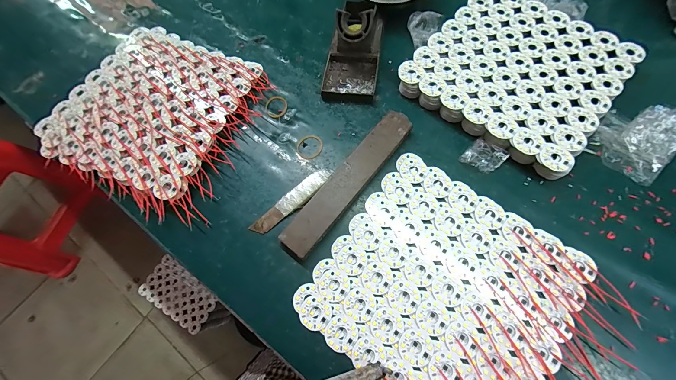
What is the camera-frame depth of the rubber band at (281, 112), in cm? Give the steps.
Edges: (264, 107), (287, 107)
Real size across the view ~ 3.1 cm
Apparent size = 287 - 264 = 23 px
Focal length ~ 290 px
Depth = focal length * real size / apparent size = 290 * 3.1 / 23 = 39.1 cm
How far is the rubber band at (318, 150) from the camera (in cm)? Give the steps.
Edges: (295, 147), (323, 147)
Real size across the view ~ 3.4 cm
Apparent size = 323 - 295 = 28 px
Depth = focal length * real size / apparent size = 290 * 3.4 / 28 = 35.2 cm
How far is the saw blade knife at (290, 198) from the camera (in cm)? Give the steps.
Edges: (254, 231), (329, 171)
Real size across the view ~ 10.8 cm
Apparent size = sqrt((329 - 254)**2 + (231 - 171)**2) = 96 px
Depth = focal length * real size / apparent size = 290 * 10.8 / 96 = 32.6 cm
